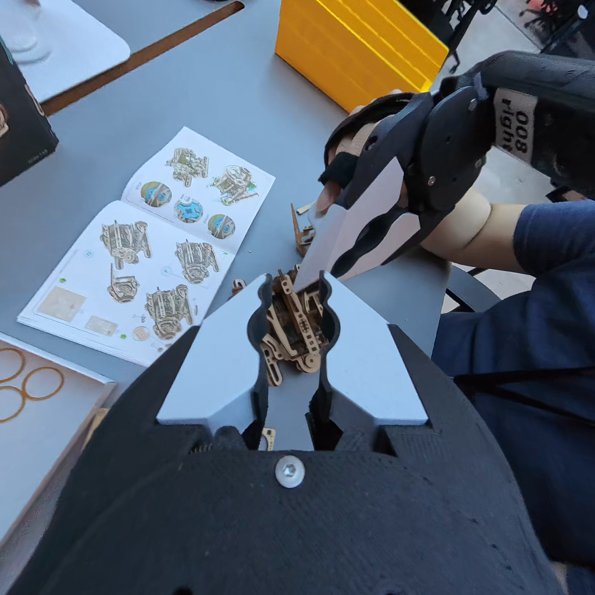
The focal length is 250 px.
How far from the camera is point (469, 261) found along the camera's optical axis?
1.357 ft

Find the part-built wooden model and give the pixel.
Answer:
(296, 325)

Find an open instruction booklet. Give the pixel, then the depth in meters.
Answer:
[145, 244], 0.269 meters

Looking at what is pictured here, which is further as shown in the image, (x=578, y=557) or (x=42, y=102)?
(x=42, y=102)

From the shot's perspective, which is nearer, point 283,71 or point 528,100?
point 528,100

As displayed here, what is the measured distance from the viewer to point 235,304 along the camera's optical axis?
10.6 cm

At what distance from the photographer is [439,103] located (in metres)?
0.136

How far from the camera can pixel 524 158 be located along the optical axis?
0.147 m

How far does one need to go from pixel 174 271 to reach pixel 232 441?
0.253m

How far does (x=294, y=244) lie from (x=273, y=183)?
104mm

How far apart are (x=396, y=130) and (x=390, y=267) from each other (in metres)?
0.288

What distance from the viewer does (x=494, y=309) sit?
377 millimetres

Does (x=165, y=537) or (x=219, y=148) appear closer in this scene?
(x=165, y=537)

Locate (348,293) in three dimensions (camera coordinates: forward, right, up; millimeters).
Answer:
(112, 23, 2)

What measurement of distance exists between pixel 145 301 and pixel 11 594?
0.814 ft

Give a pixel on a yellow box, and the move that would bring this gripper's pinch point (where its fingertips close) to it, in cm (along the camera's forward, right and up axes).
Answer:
(354, 48), offset (24.9, 9.2, 38.7)

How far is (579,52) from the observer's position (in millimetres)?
2155

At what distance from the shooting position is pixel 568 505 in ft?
0.744

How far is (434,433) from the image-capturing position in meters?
0.060

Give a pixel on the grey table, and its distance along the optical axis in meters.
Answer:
(209, 106), 0.374 meters

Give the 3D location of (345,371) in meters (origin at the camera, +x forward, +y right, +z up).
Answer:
(0.076, 0.015, -0.023)
